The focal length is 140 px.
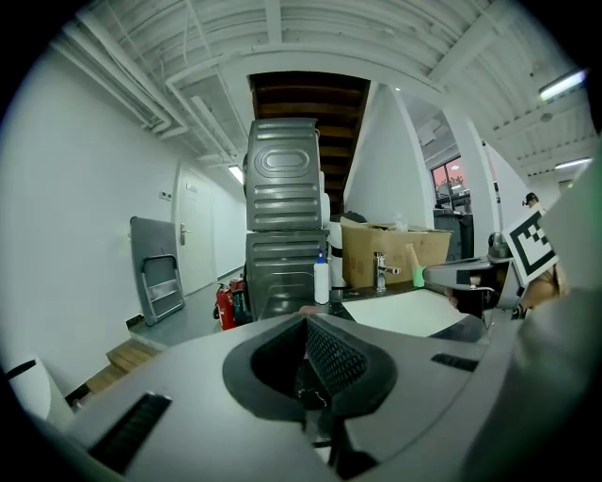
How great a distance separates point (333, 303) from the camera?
1.628 ft

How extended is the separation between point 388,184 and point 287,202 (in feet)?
3.71

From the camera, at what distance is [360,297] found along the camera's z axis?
539mm

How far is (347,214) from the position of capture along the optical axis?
5.099 feet

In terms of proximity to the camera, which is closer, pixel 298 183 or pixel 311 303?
pixel 311 303

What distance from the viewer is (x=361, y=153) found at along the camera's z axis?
1764 millimetres

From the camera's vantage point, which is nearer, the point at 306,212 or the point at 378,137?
the point at 306,212

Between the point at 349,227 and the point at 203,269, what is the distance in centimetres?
260.1

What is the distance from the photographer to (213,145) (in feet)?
6.04

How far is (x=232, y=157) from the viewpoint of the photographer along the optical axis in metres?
2.25

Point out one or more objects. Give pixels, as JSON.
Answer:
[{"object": "folded grey metal stepladder", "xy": [155, 267]}]

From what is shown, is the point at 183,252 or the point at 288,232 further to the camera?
the point at 183,252

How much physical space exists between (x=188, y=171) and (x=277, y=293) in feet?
8.30

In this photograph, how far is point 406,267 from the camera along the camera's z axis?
2.127ft

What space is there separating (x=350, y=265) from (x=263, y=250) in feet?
1.93

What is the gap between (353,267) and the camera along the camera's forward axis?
919 mm

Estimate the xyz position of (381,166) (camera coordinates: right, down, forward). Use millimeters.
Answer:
(859, -856, 1374)

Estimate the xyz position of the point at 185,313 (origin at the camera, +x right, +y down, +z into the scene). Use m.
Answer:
(-1.400, 0.844, 1.280)
